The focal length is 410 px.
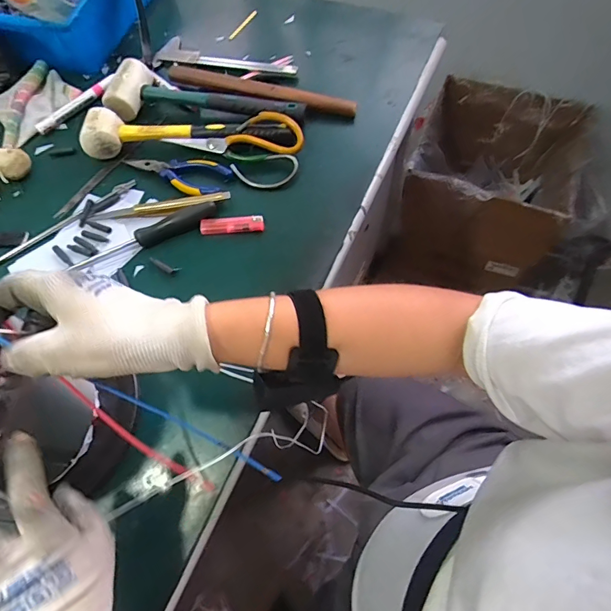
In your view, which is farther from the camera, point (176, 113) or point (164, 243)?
point (176, 113)

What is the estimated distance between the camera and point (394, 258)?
1294mm

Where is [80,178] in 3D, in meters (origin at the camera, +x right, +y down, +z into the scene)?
(-0.318, -0.180, 0.581)

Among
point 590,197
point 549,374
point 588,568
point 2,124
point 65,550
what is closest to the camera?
point 588,568

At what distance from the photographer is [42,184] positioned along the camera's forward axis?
1.901 feet

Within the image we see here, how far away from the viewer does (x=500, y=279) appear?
116.4 centimetres

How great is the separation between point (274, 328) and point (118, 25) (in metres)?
0.68

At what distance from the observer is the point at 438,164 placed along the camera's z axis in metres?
1.02

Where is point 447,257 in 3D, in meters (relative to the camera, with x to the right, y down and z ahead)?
(0.400, -0.137, 1.161)

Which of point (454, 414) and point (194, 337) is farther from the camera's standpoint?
point (454, 414)

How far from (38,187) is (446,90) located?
99.8 centimetres

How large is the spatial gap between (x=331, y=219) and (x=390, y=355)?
0.27 m

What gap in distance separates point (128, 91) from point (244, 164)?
0.20 m

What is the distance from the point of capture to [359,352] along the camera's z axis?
0.30 metres

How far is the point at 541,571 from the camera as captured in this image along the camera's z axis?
0.22 meters

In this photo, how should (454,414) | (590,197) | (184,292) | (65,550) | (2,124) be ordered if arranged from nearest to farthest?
1. (65,550)
2. (184,292)
3. (454,414)
4. (2,124)
5. (590,197)

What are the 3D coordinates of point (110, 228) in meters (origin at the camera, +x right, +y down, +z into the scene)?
(-0.250, -0.099, 0.529)

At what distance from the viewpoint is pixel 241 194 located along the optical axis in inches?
21.34

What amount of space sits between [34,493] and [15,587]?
0.197 feet

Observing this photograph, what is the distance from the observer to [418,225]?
3.617 feet

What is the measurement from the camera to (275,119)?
547 millimetres

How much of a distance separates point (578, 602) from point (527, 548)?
3.5 cm
